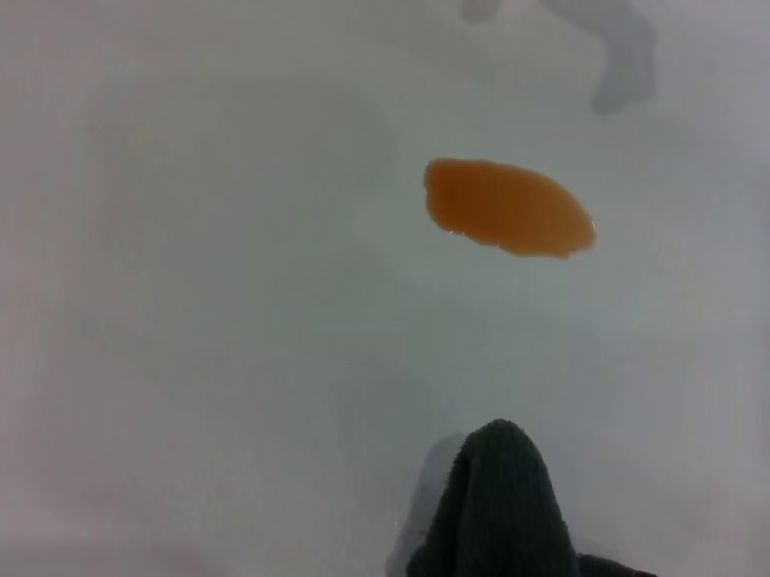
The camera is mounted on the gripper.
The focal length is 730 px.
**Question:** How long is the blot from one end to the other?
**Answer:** Approx. 2.7 inches.

